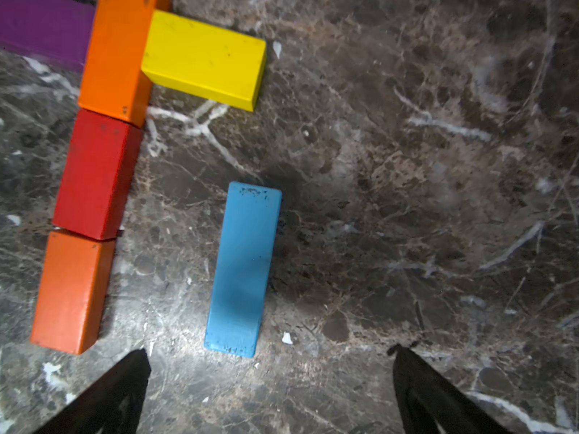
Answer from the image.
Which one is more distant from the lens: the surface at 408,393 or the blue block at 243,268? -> the blue block at 243,268
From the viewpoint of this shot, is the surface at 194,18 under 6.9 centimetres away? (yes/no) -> no
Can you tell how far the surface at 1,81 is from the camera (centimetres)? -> about 12.8 centimetres
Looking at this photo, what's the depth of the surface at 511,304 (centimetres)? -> about 15.6 centimetres
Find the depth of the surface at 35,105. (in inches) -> about 5.1 inches
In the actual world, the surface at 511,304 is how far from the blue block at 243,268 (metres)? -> about 0.158 metres
